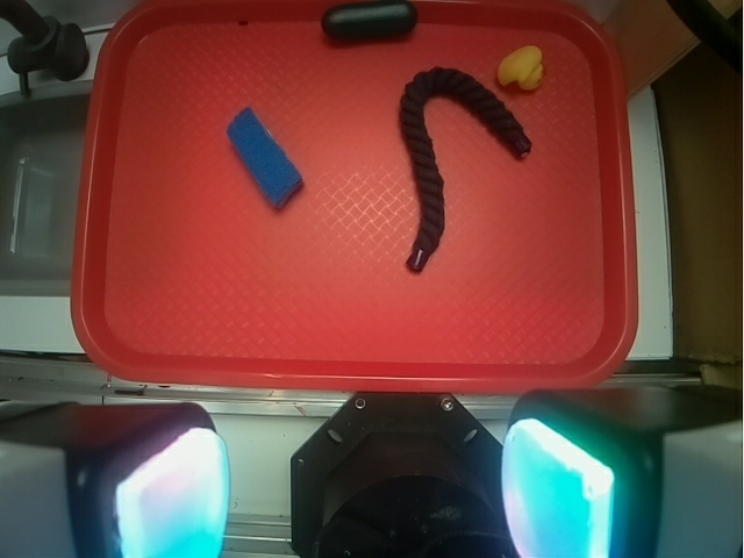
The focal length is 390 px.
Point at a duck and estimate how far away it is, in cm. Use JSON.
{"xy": [521, 68], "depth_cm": 27.9}
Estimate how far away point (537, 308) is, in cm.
28.2
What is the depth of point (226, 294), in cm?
28.3
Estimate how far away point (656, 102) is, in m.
0.302
